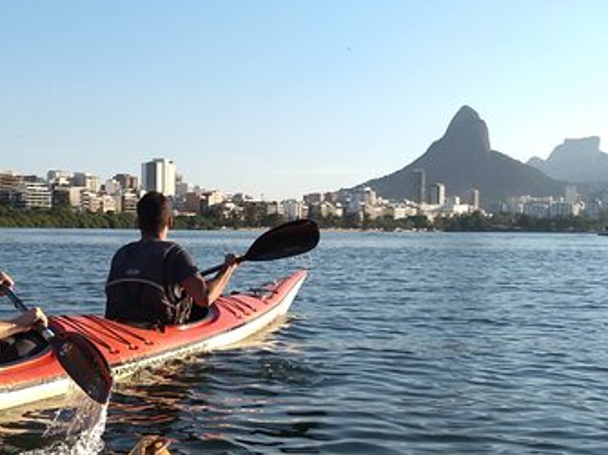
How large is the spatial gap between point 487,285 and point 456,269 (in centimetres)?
1084

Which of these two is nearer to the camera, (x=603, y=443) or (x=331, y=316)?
(x=603, y=443)

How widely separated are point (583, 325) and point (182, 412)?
11.3 metres

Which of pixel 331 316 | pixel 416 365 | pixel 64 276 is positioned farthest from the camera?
pixel 64 276

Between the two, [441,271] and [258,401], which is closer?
[258,401]

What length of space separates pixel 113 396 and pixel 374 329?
7.73 m

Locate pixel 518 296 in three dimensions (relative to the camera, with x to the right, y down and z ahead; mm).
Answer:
(6102, 1983, 24284)

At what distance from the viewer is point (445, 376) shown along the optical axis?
35.1ft

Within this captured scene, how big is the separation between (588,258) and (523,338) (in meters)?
44.6

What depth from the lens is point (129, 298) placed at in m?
10.1

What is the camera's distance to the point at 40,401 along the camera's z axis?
315 inches

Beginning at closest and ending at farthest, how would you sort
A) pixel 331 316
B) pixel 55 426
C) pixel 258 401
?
pixel 55 426
pixel 258 401
pixel 331 316

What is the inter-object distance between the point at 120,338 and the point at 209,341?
7.67ft

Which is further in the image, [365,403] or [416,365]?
[416,365]

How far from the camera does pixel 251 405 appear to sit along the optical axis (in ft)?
27.8

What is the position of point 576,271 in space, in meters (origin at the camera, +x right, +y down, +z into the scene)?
(12.71, 2.06, 39.92)

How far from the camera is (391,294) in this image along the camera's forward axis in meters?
24.0

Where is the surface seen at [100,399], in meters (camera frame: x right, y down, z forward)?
(-1.68, 1.43, 6.83)

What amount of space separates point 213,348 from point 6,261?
26.7 meters

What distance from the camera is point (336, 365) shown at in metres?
11.3

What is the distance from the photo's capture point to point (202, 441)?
6.95 m

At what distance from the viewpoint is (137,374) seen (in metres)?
9.62

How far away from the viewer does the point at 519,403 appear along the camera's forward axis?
9.09 m
